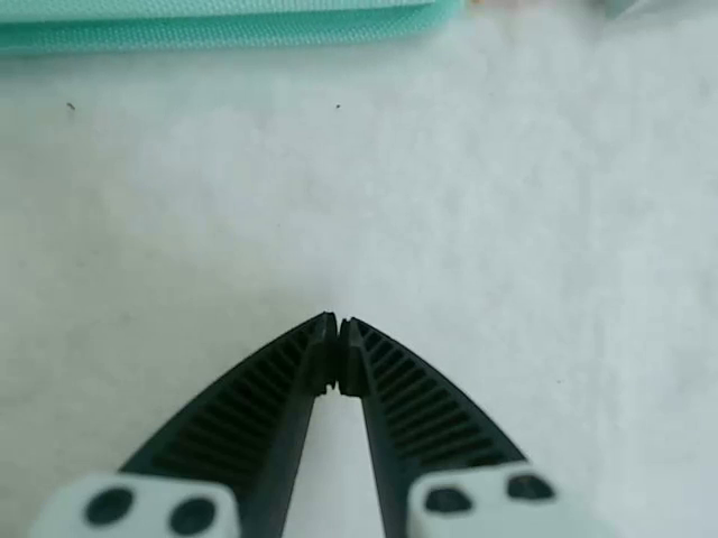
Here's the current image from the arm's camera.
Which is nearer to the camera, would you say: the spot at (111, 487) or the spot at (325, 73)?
the spot at (111, 487)
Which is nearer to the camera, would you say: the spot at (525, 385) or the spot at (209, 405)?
the spot at (209, 405)
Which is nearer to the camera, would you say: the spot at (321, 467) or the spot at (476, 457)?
the spot at (476, 457)
